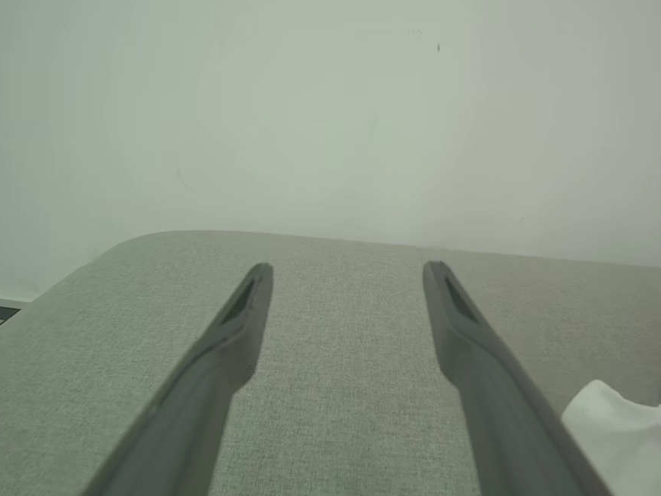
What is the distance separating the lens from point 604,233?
1.986ft

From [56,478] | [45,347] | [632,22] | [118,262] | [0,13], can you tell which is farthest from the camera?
[0,13]

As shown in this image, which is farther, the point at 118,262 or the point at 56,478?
the point at 118,262

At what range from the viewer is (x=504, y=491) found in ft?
0.19

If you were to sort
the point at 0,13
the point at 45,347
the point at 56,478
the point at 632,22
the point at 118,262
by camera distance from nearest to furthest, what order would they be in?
the point at 56,478
the point at 45,347
the point at 118,262
the point at 632,22
the point at 0,13

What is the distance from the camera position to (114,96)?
599 millimetres

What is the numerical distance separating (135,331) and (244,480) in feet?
0.55

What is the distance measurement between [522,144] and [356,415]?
1.702 ft

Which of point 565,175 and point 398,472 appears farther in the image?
point 565,175

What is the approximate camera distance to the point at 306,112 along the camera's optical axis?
22.93 inches

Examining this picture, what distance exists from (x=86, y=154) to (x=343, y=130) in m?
0.45

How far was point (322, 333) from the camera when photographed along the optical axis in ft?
0.97

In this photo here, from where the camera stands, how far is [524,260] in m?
0.45

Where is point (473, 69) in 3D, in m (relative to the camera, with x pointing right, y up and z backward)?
(0.211, 0.263, -0.535)

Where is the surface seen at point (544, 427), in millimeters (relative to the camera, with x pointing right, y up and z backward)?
(37, -31, -59)

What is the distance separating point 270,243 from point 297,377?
0.779ft

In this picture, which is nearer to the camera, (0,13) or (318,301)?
(318,301)

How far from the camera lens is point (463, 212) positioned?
0.62 m

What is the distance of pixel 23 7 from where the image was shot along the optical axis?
560 mm

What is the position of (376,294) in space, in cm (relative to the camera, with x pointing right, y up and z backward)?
(4.5, -4.5, -35.1)

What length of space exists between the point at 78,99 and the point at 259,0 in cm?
34.1

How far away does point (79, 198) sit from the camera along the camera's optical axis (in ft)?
2.21

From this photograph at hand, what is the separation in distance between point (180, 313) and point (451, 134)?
0.47 metres
